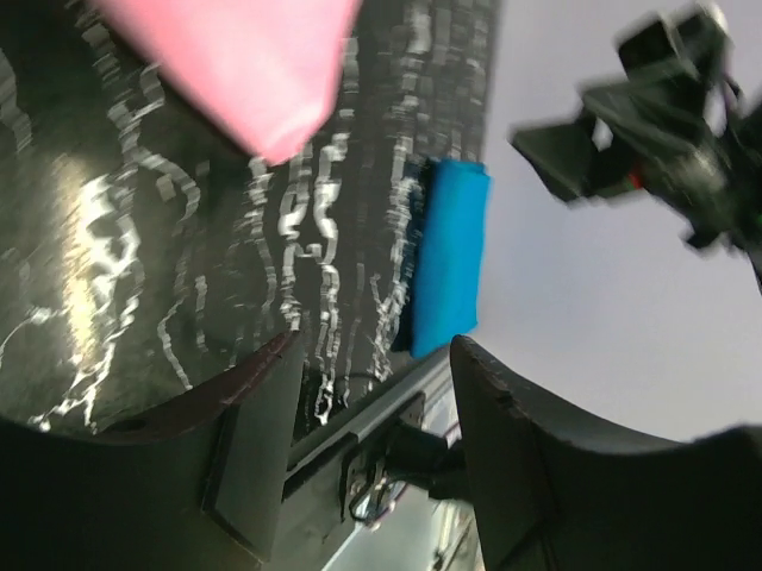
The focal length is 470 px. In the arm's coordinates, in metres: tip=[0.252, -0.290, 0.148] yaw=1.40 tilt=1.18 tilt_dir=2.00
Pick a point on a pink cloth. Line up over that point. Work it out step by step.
Pink cloth: at (255, 62)
Going straight down, the gripper lands at: (107, 288)
Error right in the image ≈ 0.065 m
Error up in the image ≈ 0.100 m
Image right, in the arm's axes = (cos(yaw), sin(yaw)) = (cos(1.40), sin(1.40)) = (0.170, 0.985)
Image up, in the arm's axes = (-sin(yaw), cos(yaw)) = (-0.985, 0.170)
Move = error right * image right + error up * image up = 0.065 * (0.170, 0.985) + 0.100 * (-0.985, 0.170) = (-0.087, 0.081) m
Goal = tip + move = (0.252, -0.290) + (-0.087, 0.081) = (0.165, -0.209) m
Length of the move = sqrt((-0.087)^2 + 0.081^2) = 0.119 m
Lined up to begin with (within 0.02 m)? 0.119 >= 0.02, so no
